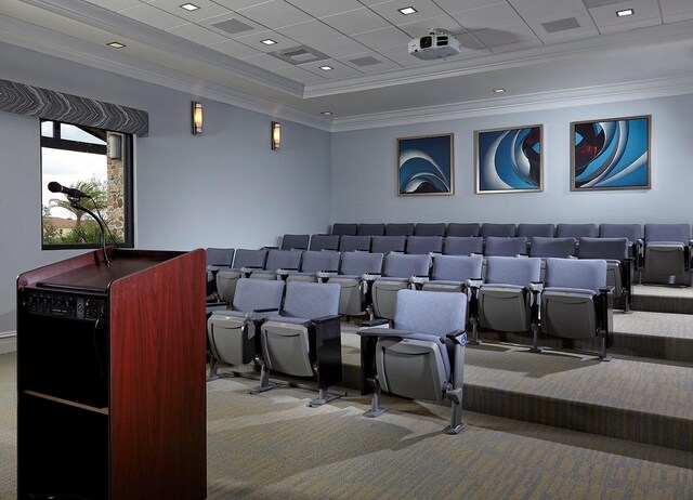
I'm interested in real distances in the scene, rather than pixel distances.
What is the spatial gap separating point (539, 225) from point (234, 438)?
596 cm

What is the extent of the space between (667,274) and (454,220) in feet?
11.7

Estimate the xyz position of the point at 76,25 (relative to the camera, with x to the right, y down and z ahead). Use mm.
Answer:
(-2568, -2136, 5516)

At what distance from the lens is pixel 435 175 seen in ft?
31.1

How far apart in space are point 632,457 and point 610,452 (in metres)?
0.11

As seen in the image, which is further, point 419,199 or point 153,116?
point 419,199

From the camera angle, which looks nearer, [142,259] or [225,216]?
[142,259]

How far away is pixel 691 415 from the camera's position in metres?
3.07

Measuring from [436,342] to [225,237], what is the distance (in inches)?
212

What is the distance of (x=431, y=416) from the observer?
3.57m

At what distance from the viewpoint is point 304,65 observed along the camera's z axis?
7.41 m

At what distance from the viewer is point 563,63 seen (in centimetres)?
688

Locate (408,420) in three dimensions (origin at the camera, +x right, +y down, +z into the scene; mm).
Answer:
(375, 1026, 3492)

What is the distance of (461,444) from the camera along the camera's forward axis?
122 inches

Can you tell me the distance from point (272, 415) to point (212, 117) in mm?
5329

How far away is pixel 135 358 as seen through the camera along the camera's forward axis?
1.93 metres

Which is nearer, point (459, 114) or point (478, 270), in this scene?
point (478, 270)

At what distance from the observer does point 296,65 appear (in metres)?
7.40

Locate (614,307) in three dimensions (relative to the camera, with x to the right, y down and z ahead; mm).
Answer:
(2629, 568, 5691)

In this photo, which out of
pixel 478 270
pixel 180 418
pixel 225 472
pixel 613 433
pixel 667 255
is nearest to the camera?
pixel 180 418

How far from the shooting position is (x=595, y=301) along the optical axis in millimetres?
4348

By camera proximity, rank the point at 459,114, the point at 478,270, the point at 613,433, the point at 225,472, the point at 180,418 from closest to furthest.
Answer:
the point at 180,418
the point at 225,472
the point at 613,433
the point at 478,270
the point at 459,114

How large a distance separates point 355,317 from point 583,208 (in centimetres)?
416
